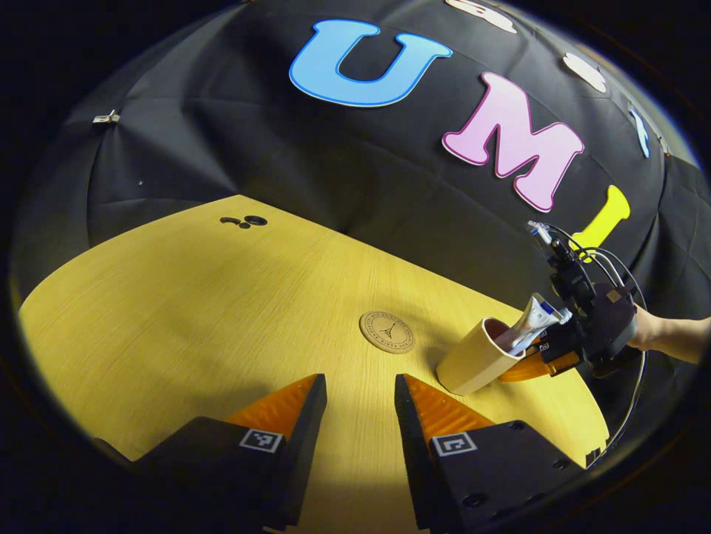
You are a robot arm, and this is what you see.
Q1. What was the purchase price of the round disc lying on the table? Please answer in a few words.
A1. The photo cannot tell.

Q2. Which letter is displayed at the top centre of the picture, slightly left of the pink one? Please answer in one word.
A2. U

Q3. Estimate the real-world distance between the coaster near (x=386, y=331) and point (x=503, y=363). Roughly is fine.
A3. Roughly 169 mm.

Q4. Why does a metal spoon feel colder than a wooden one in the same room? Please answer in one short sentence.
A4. Metal conducts heat away from the skin faster than wood does.

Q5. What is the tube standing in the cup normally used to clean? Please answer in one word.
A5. Teeth

